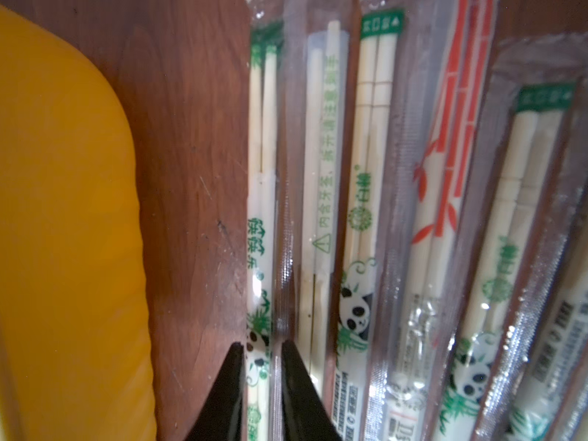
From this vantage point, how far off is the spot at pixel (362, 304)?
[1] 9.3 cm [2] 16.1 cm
[1] 9.3 cm
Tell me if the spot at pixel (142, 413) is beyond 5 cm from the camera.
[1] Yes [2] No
[1] Yes
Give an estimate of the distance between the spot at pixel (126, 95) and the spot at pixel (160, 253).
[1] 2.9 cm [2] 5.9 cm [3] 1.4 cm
[2] 5.9 cm
